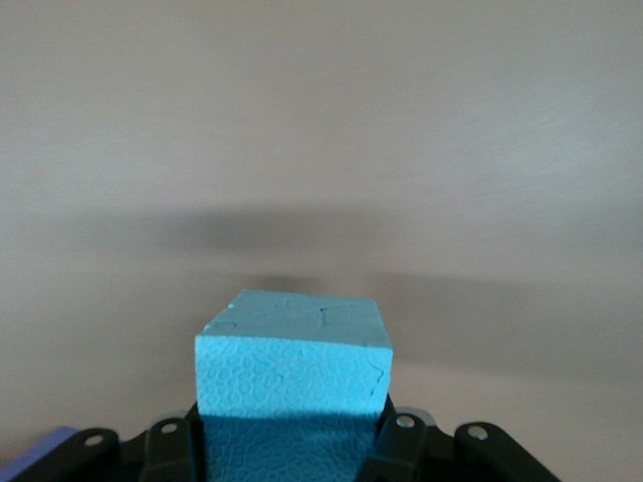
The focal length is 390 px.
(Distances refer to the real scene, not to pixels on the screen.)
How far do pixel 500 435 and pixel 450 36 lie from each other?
221mm

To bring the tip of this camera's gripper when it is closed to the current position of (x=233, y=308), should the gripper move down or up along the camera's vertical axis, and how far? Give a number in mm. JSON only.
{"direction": "up", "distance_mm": 36}

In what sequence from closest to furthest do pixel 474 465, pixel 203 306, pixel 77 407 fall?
pixel 474 465, pixel 203 306, pixel 77 407

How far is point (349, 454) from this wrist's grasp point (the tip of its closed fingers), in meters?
0.05

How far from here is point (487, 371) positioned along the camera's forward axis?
255 mm

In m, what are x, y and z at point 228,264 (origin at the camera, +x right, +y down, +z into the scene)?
(-0.066, 0.015, 0.270)

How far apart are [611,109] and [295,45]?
0.19 m

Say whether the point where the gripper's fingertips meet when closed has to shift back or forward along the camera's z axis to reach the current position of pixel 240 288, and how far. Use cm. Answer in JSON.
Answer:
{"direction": "forward", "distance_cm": 10.7}

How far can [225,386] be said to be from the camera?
4.53 inches

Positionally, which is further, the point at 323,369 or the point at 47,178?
the point at 47,178

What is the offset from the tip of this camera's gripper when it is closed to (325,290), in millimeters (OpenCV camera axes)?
(12, -27, 99)

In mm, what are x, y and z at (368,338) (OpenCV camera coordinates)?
(14, 30, 121)

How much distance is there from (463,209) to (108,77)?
25.5cm

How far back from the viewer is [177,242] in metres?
0.27

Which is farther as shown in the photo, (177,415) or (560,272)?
(560,272)

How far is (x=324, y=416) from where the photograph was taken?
11.7 centimetres

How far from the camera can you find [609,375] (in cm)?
24.5

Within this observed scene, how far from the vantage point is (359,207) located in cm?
25.3

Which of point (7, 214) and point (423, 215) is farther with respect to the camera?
point (7, 214)

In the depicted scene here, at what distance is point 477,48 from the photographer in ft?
0.76

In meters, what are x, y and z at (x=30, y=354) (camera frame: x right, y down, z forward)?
(-0.229, 0.088, 0.301)

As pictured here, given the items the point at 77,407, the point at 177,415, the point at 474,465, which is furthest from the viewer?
the point at 77,407

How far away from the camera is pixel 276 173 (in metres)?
0.26

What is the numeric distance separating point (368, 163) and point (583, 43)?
14.1 cm

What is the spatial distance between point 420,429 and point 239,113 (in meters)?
0.22

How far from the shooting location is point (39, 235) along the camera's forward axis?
0.942 feet

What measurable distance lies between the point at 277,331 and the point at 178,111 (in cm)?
20.2
